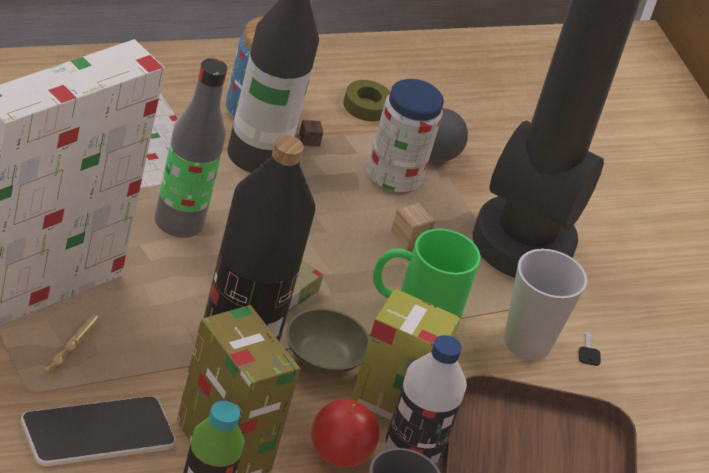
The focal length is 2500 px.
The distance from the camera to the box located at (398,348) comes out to 8.8 ft.
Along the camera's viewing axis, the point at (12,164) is 8.4 ft out.
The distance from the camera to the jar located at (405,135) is 9.8 ft.
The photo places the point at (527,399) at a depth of 9.3 ft.
